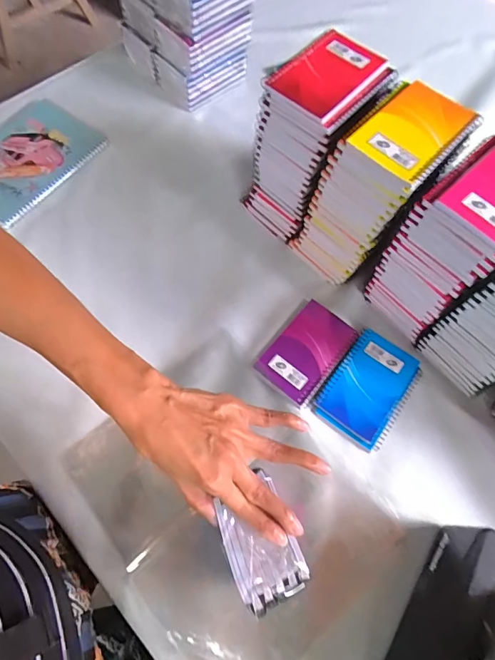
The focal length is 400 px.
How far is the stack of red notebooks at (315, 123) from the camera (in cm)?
54.8
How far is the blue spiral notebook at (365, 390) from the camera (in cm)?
51.8
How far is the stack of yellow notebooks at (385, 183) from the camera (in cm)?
51.4
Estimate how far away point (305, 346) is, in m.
0.531
